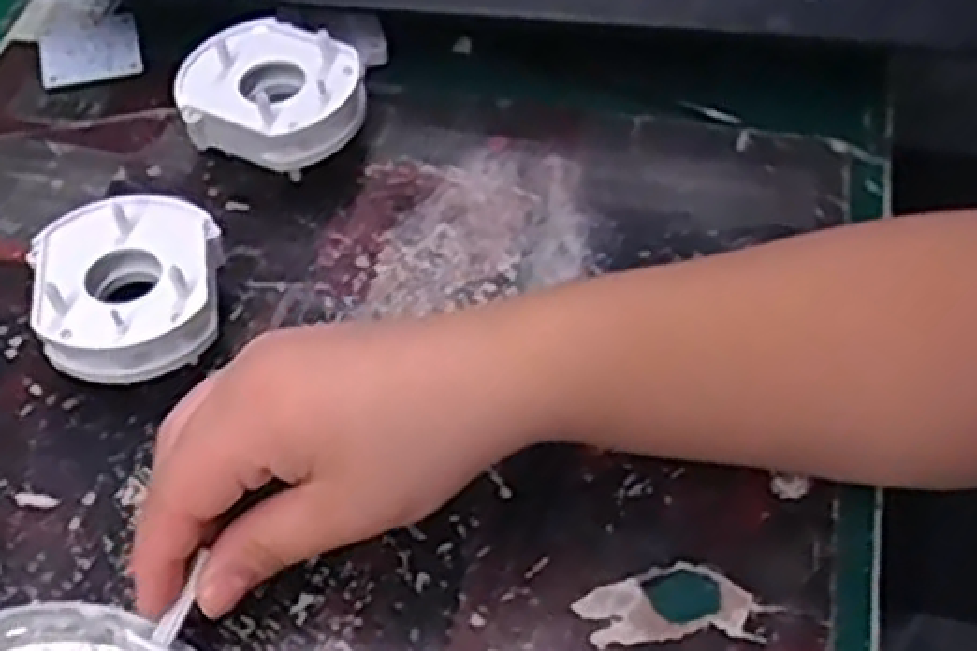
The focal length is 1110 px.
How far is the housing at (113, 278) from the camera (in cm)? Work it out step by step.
Edge pixels: (27, 260), (221, 260)
Real span ≈ 6.8 cm
Span in the image = 221 − 27 = 194 px
Depth = focal length × real span / span in the image = 1110 × 6.8 / 194 = 38.9 cm
